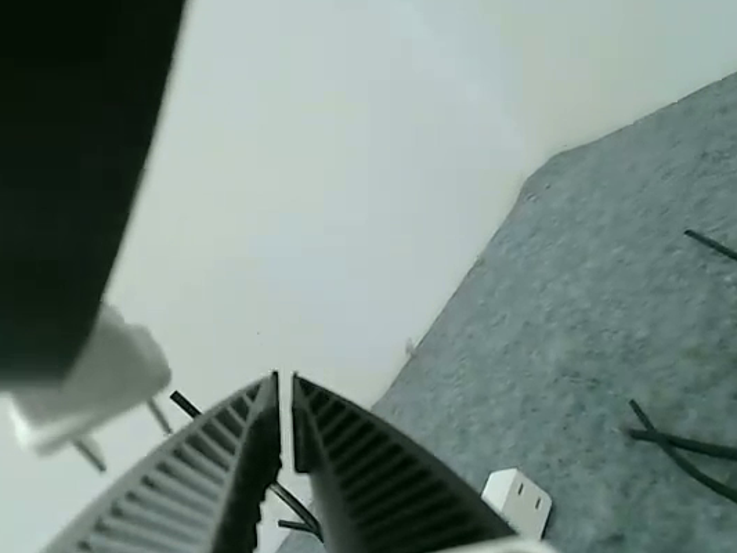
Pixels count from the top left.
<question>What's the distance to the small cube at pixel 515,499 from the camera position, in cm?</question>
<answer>32.1 cm</answer>
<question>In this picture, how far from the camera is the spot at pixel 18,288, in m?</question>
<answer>0.068 m</answer>
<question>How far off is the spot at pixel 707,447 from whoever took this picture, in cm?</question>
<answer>29.2 cm</answer>
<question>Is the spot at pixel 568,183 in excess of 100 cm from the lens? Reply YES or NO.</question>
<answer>NO</answer>
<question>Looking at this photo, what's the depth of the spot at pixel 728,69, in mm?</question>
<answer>590 mm</answer>
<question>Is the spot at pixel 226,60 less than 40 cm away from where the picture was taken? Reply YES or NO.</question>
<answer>NO</answer>
